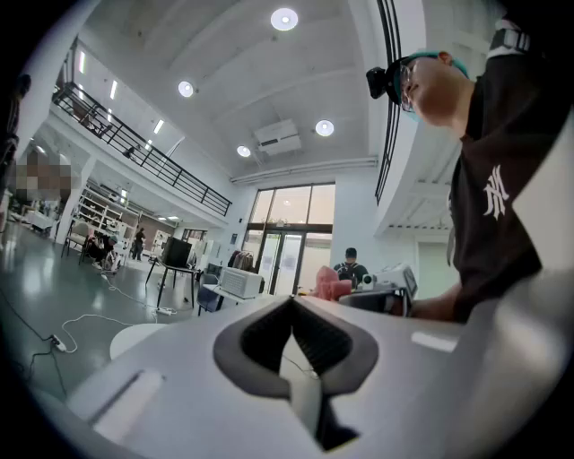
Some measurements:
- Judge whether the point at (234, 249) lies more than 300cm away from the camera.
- yes
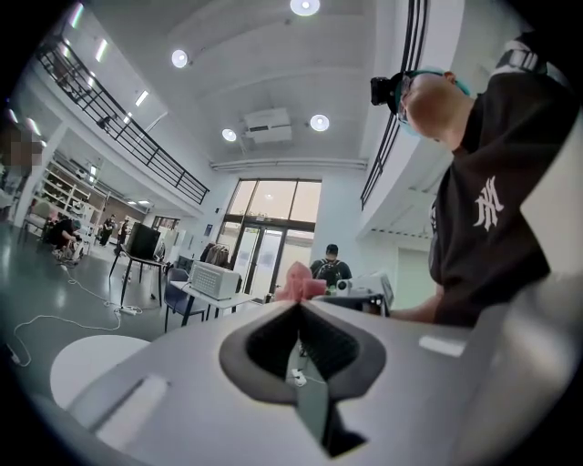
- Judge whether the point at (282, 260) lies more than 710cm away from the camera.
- no
